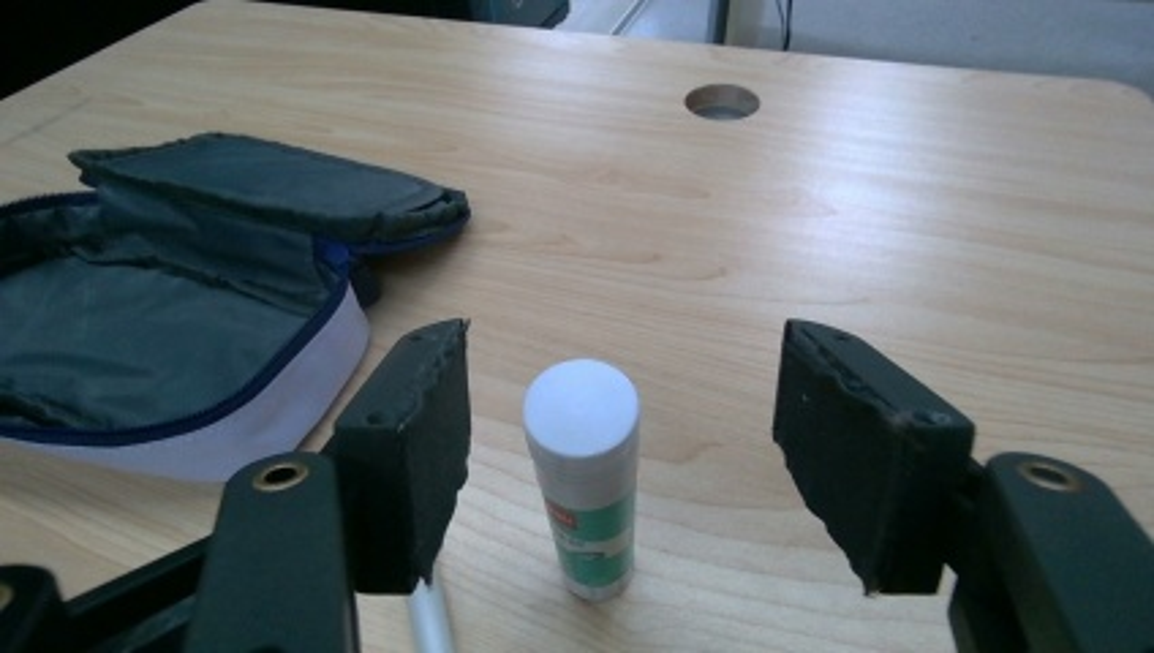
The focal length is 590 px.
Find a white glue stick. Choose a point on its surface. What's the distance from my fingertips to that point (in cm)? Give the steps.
Where the fingertips would meet: pixel (622, 360), depth ~ 11.2 cm
White glue stick: pixel (583, 496), depth ~ 13.4 cm
Ahead = object depth - fingertip depth = 13.4 - 11.2 = 2.2 cm
Right of the fingertips ~ -0.7 cm
Down from the fingertips ~ 3.2 cm
Total distance = sqrt(ahead**2 + right**2 + down**2) = sqrt(2.2**2 + (-0.7)**2 + 3.2**2) = 3.9 cm
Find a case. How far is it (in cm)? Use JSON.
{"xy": [164, 297], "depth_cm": 29.2}
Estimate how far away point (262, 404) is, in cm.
21.4
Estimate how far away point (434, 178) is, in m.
0.359
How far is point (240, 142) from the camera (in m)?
0.368
